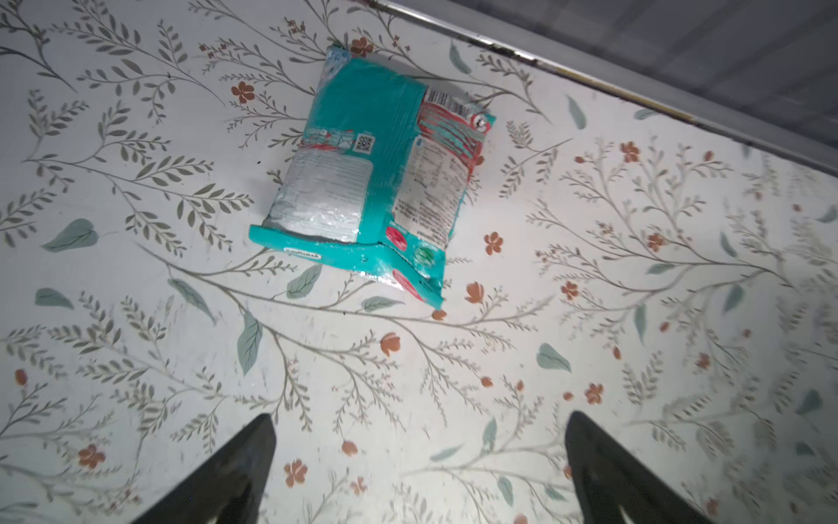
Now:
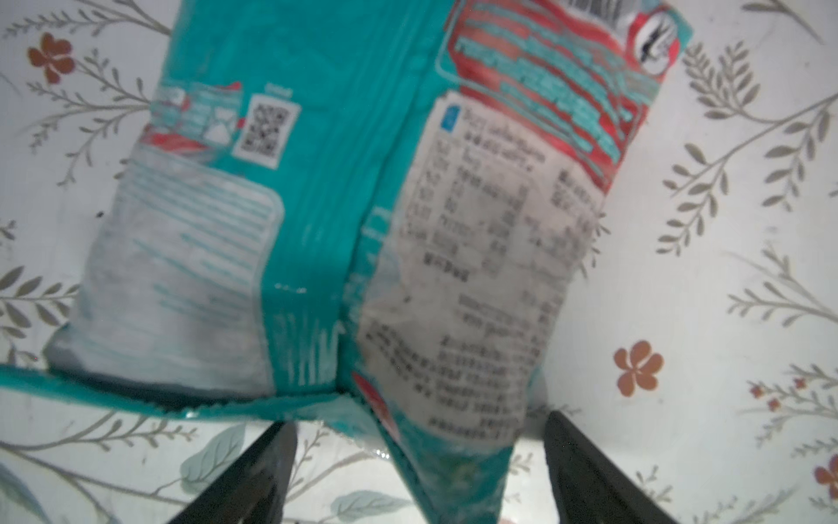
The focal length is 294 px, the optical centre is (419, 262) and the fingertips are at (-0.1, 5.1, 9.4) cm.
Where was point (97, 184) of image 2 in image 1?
[259, 149]
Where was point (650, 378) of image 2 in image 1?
[498, 247]
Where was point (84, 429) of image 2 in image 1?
[237, 264]
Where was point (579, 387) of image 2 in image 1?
[470, 251]
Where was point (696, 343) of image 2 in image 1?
[515, 233]
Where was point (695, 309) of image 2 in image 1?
[514, 220]
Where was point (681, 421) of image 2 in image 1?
[511, 265]
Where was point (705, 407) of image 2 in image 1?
[520, 260]
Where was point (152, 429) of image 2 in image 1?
[274, 266]
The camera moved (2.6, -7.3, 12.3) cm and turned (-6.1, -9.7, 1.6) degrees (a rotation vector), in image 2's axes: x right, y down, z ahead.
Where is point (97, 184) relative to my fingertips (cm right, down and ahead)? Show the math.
In image 1: (259, 149)
Lens distortion: small
With the camera's turn undone = (259, 149) rotated by (6.1, 9.7, -1.6) degrees = (310, 125)
Disparity in x = 310 - 97 = 213 px
Pixels from centre = 310 - 419 = -109 px
Depth = (focal length * move right - pixels from centre * move ahead) / disparity = (294 * 2.6 - (-109) * 12.3) / 213 = (764.4 - (-1340.7)) / 213 = 2105.1 / 213 = 9.9 cm
Right of the camera ~ -10.8 cm
Down from the camera ~ -2.4 cm
Offset = (right, down, depth) - fingertips = (-10.8, -2.4, 9.9) - (-0.1, 5.1, 9.4) = (-10.7, -7.5, 0.5) cm
Would closing now pinch that exact spot? no
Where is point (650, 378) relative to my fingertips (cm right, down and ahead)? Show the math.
In image 1: (498, 247)
Lens distortion: small
With the camera's turn undone = (498, 247) rotated by (6.1, 9.7, -1.6) degrees = (555, 210)
Disparity in y = 210 - 378 = -168 px
Pixels from centre = 210 - 262 = -52 px
Depth = (focal length * move down - pixels from centre * move ahead) / disparity = (294 * (-7.3) - (-52) * 12.3) / (-168) = (-2146.2 - (-639.6)) / (-168) = -1506.6 / (-168) = 9.0 cm
Right of the camera ~ 7.1 cm
Down from the camera ~ 3.3 cm
Offset = (right, down, depth) - fingertips = (7.1, 3.3, 9.0) - (-0.1, 5.1, 9.4) = (7.2, -1.8, -0.4) cm
Would closing now pinch that exact spot? no
